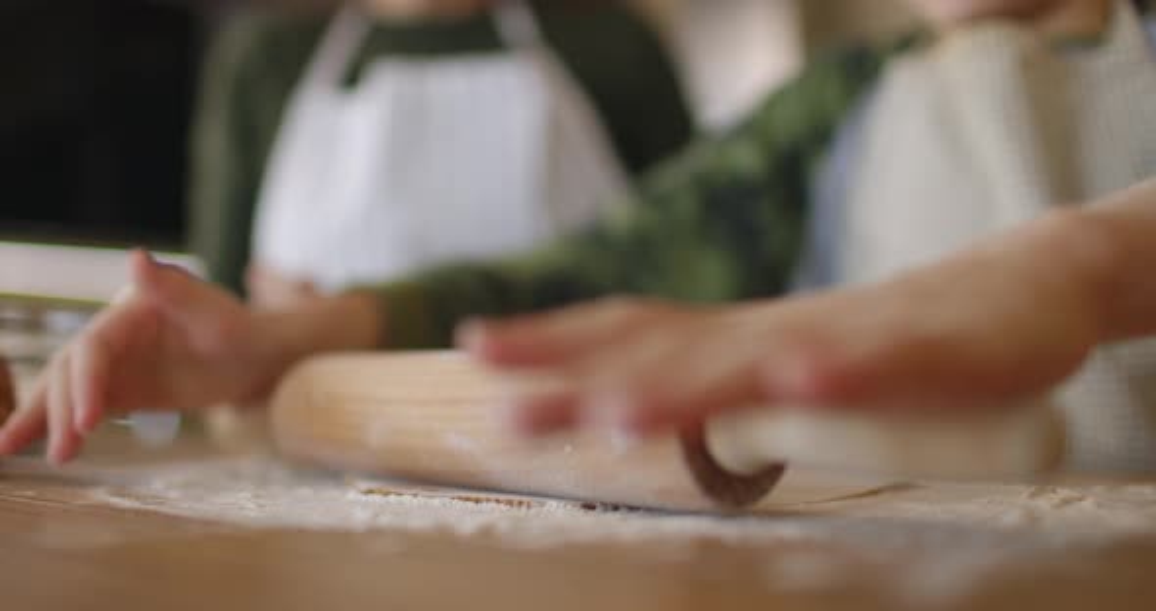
| the wooden rolling pin at pixel (x=594, y=465) z-depth (mm) | 649 |
